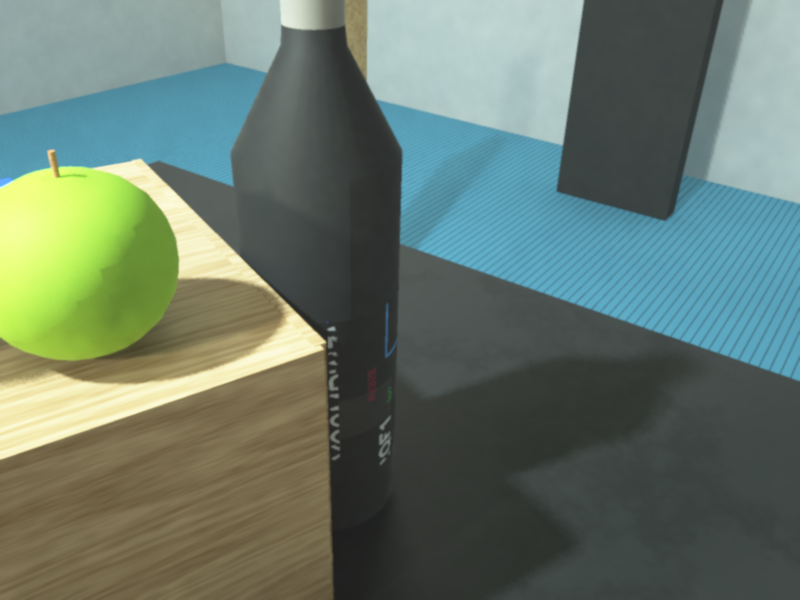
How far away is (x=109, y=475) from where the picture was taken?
0.931 feet

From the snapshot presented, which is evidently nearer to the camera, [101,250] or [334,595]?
[101,250]

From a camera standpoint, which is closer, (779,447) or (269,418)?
(269,418)

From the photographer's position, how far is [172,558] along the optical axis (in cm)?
32.2

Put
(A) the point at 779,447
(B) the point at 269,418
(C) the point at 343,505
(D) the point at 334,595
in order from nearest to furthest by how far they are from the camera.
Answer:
(B) the point at 269,418, (D) the point at 334,595, (C) the point at 343,505, (A) the point at 779,447

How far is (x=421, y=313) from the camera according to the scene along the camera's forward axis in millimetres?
691

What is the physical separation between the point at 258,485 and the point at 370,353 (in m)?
0.106

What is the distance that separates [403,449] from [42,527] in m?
0.290

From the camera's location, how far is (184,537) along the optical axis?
0.320 metres

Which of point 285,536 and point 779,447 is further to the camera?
point 779,447

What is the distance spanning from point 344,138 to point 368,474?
0.693ft

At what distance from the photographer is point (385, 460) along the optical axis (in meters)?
0.467

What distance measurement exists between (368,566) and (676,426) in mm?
263

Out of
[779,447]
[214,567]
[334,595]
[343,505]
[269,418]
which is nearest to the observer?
[269,418]

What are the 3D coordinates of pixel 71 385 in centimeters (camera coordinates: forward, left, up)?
(29.1, 12.8, -3.3)

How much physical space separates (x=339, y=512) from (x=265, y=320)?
6.94 inches

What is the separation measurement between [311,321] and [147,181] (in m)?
0.164

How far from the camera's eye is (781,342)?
7.148 ft

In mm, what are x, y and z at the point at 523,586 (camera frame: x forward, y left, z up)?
(436, -72, -167)

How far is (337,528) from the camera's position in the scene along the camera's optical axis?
0.467 meters

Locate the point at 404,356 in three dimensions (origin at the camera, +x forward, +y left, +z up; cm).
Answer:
(63.1, -0.4, -4.8)

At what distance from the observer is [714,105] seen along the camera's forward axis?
122.90 inches

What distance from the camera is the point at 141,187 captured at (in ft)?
1.512
